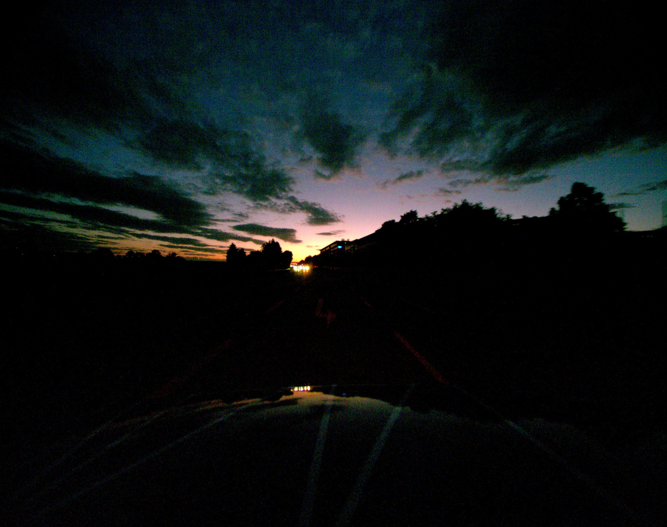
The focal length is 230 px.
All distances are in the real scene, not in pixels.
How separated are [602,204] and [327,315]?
140ft

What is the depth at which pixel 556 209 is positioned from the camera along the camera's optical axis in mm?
32311

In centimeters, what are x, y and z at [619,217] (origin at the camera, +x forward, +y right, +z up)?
(2910, 3541, 598)

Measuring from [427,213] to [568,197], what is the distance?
60.3 feet

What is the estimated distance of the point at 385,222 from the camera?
184 ft

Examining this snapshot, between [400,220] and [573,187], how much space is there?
25725mm

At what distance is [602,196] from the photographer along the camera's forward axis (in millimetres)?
30309

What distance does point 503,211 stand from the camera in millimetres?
25703

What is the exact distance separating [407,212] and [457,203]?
16.3 m

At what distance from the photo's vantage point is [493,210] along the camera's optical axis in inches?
1066

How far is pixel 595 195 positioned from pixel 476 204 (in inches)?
587

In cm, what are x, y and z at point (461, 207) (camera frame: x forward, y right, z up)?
(3224, 1739, 808)

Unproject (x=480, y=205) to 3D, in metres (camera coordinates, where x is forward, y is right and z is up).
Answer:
(31.72, 19.74, 8.16)

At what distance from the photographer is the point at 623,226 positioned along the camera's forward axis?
2657 centimetres

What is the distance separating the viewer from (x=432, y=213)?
41.1 meters

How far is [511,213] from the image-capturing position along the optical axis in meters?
25.5

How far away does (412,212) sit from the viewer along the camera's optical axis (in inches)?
1913
